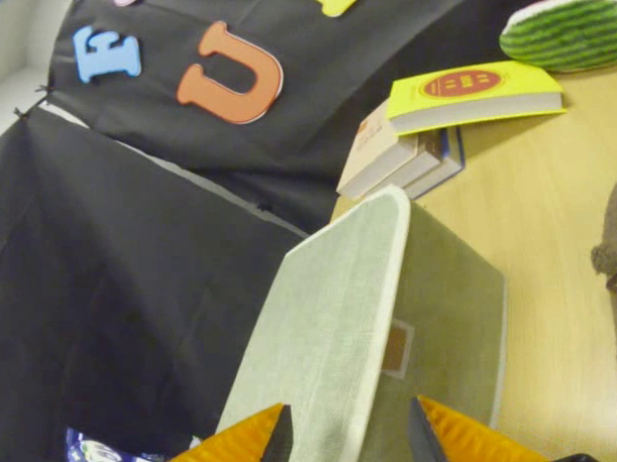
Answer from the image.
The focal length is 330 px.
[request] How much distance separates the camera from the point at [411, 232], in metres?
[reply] About 0.213 m from the camera.
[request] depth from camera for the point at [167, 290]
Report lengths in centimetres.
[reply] Approximately 93.1 cm.
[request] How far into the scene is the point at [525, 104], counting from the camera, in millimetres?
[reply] The camera is 343 mm from the point at [525, 104].
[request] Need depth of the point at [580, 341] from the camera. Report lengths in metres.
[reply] 0.175 m, roughly.
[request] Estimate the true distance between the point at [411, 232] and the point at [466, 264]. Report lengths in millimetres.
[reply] Best guess: 74 mm.
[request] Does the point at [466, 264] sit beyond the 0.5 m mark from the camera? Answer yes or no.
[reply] no
